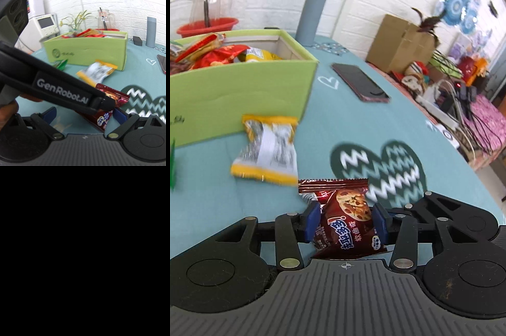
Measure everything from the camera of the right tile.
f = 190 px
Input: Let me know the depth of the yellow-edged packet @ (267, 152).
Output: The z-distance from the camera to the yellow-edged packet @ (267, 152) is 17.5 centimetres.
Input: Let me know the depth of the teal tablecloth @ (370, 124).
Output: The z-distance from the camera to the teal tablecloth @ (370, 124) is 30.5 centimetres.
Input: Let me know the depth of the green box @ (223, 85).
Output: The z-distance from the camera to the green box @ (223, 85) is 15.2 centimetres.
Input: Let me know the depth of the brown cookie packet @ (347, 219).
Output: The z-distance from the camera to the brown cookie packet @ (347, 219) is 13.2 centimetres.
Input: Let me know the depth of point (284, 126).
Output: The z-distance from the camera to point (284, 126) is 20.6 centimetres.
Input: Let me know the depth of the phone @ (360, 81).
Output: The z-distance from the camera to the phone @ (360, 81) is 38.7 centimetres.
